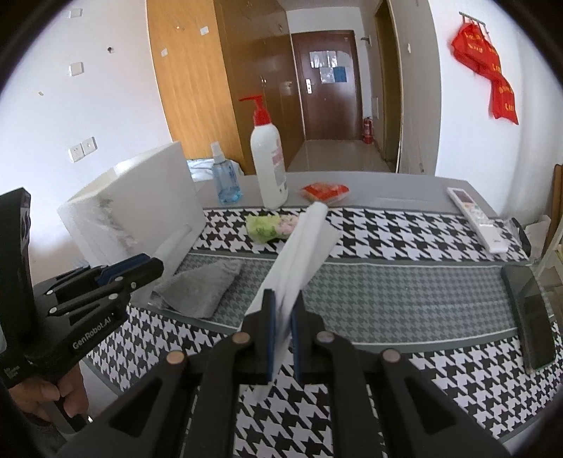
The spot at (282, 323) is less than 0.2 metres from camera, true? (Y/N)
Y.
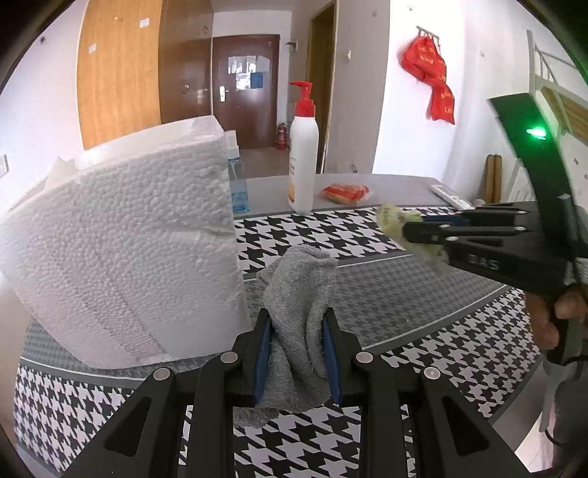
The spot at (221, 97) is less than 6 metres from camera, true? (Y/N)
Y.
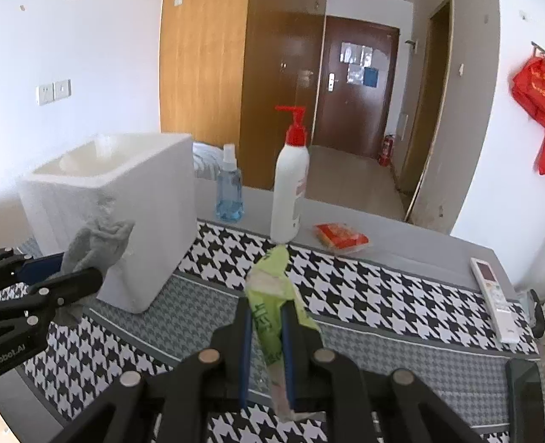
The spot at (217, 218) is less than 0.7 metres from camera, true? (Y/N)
Y.
